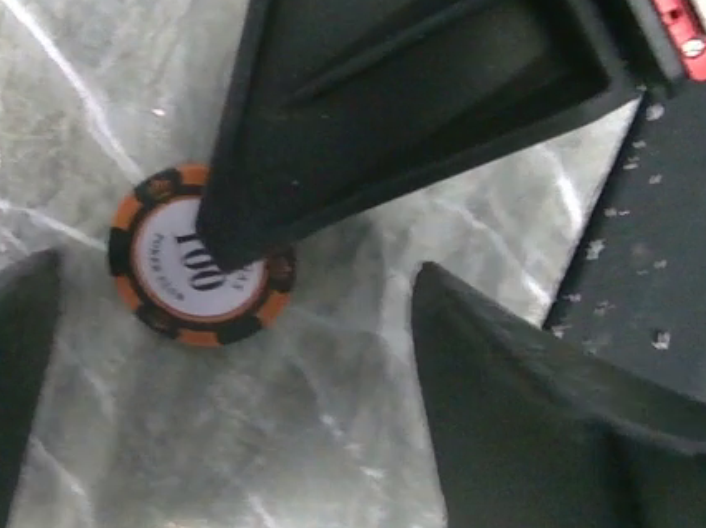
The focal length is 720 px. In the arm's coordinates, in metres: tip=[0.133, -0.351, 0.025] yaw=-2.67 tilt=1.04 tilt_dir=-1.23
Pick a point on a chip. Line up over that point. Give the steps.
Chip: pixel (207, 307)
Where the gripper would land: (232, 271)
Gap right in the image ≈ -0.004 m
Gap up in the image ≈ -0.007 m
Image right, in the arm's axes = (cos(yaw), sin(yaw)) = (cos(-2.67), sin(-2.67)) = (-0.891, -0.454)
Image up, in the arm's axes = (-sin(yaw), cos(yaw)) = (0.454, -0.891)
Move = gap right × image right + gap up × image up = -0.004 × (-0.891, -0.454) + (-0.007) × (0.454, -0.891) = (0.000, 0.008) m
New position = tip + move = (0.133, -0.351) + (0.000, 0.008) = (0.133, -0.343) m
Distance to move = √(0.000² + 0.008²) = 0.008 m
Already lined up (within 0.02 m)? 0.008 < 0.02, so yes
